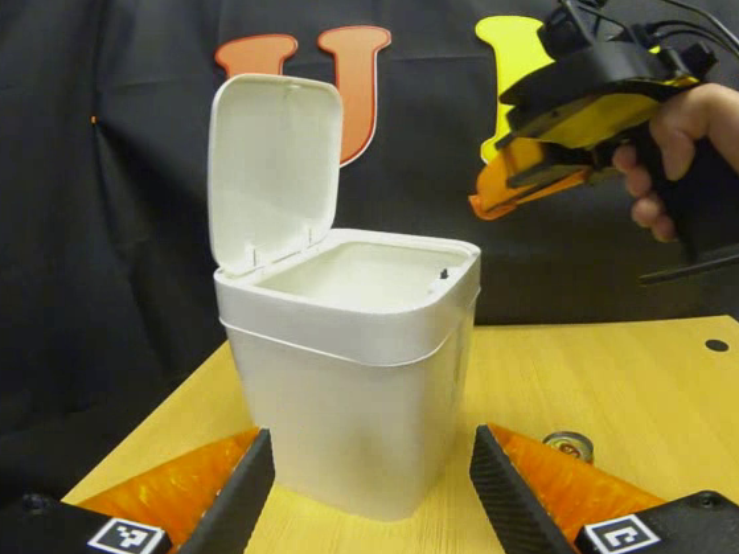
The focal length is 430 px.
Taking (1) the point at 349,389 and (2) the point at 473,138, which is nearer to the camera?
(1) the point at 349,389

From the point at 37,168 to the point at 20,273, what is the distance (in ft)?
0.706

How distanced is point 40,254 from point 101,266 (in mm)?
139

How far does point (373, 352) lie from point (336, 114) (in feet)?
0.971

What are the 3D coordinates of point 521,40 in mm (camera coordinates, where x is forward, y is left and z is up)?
(568, -251, 446)

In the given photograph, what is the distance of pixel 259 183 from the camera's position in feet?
1.155

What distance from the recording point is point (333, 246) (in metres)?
0.457

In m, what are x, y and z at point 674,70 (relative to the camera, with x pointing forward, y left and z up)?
(0.140, -0.147, 0.112)

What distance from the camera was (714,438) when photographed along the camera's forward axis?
0.387m

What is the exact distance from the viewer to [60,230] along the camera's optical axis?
2.084 ft

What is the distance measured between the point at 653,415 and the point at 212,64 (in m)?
0.972

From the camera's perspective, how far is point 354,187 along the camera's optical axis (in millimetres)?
683

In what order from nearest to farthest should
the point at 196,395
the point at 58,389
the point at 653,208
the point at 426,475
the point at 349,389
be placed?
1. the point at 653,208
2. the point at 349,389
3. the point at 426,475
4. the point at 196,395
5. the point at 58,389

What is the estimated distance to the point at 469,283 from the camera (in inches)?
14.11

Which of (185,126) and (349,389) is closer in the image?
(349,389)

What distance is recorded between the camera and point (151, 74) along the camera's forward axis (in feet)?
2.104

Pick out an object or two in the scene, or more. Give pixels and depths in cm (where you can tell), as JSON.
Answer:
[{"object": "pop can", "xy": [569, 446]}, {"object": "white garbage bin", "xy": [349, 373], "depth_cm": 29.7}]

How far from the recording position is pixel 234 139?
306 millimetres
